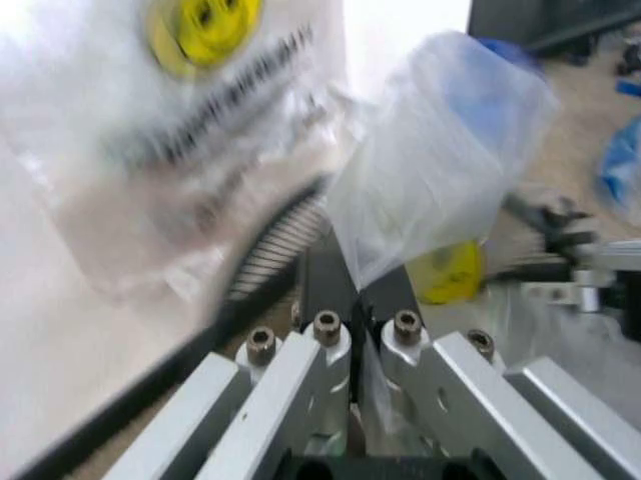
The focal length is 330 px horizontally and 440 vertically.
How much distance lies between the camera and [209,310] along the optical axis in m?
0.47

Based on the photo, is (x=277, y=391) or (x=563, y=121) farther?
(x=563, y=121)

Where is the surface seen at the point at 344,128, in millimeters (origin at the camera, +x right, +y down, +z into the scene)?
(39, -131, 499)

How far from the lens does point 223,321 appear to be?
1.632 feet

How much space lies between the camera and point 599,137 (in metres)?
0.73

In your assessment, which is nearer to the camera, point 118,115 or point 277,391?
point 277,391

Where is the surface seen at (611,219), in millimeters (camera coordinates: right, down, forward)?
(539, -33, 599)

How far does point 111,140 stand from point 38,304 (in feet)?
0.58

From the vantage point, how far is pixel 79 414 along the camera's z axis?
411 mm

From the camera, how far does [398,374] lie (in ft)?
0.30

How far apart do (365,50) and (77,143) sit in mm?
373

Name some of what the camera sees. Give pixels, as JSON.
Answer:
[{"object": "puffed bag", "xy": [440, 150]}]

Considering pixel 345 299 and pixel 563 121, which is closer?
pixel 345 299

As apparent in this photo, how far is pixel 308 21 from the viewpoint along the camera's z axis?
15.13 inches

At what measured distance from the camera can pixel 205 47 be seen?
0.30 metres

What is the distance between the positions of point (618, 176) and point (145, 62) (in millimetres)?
792

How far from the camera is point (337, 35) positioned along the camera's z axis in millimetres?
419

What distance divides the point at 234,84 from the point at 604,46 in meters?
1.10
